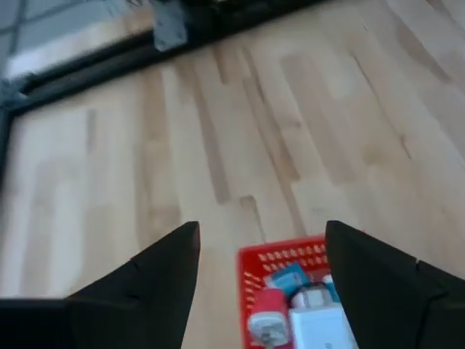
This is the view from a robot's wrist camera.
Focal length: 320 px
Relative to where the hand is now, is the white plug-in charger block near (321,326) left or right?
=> right
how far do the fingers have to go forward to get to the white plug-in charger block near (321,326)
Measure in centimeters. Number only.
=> 6.5
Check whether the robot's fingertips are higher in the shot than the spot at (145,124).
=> no
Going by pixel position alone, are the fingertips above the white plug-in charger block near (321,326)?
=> yes
